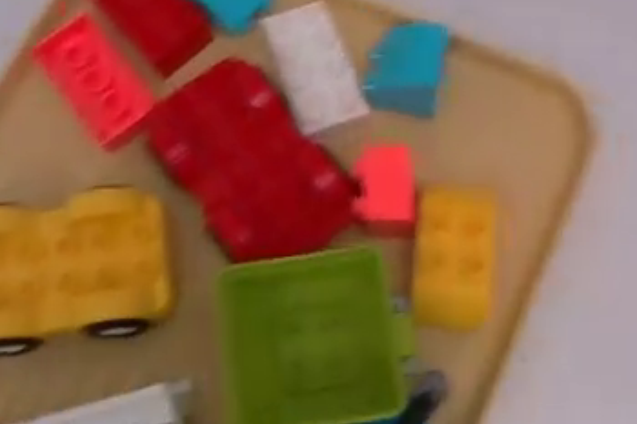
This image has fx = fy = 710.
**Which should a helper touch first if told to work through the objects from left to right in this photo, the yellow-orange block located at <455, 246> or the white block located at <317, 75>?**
the white block

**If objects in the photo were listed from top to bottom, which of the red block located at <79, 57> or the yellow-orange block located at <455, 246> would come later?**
the yellow-orange block

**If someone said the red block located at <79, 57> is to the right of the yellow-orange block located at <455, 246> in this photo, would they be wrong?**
yes

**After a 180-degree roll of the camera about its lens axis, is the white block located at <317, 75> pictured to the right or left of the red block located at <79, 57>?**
left

